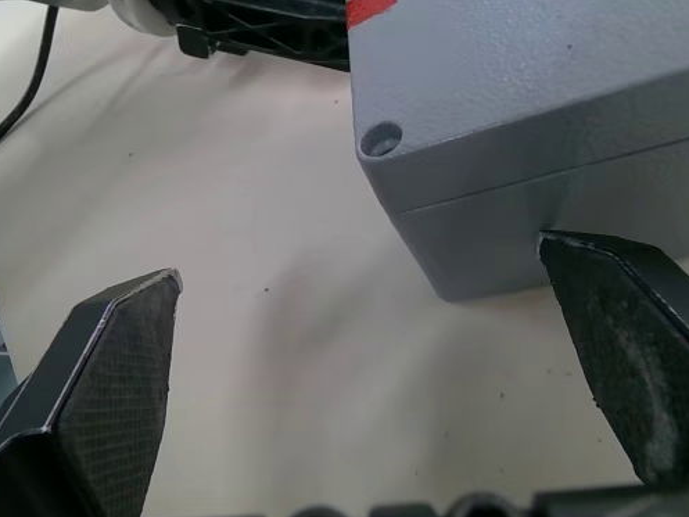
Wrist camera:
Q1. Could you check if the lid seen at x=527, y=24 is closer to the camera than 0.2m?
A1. yes

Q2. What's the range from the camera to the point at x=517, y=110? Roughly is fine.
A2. 0.08m

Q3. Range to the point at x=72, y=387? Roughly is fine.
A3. 0.06m

